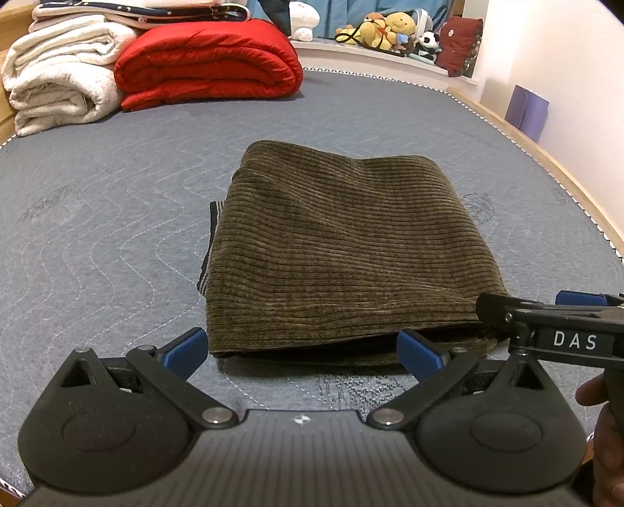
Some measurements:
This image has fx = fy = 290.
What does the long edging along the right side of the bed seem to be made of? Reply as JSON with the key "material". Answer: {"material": "wood"}
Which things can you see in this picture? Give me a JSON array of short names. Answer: ["folded brown ribbed fabric", "grey mattress", "red folded bedding", "white folded bedding", "plush toys", "dark red cushion", "purple object by the wall", "black gripper with blue pads", "part of a hand"]
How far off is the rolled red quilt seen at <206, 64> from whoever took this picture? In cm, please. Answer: 67.5cm.
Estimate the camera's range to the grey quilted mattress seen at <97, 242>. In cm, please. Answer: 30.0cm.
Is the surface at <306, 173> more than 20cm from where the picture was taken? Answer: Yes.
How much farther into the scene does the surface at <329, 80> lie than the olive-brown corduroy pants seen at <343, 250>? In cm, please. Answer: 79.9cm.
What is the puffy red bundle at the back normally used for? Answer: It looks like a quilt, which is normally used to keep someone warm in bed.
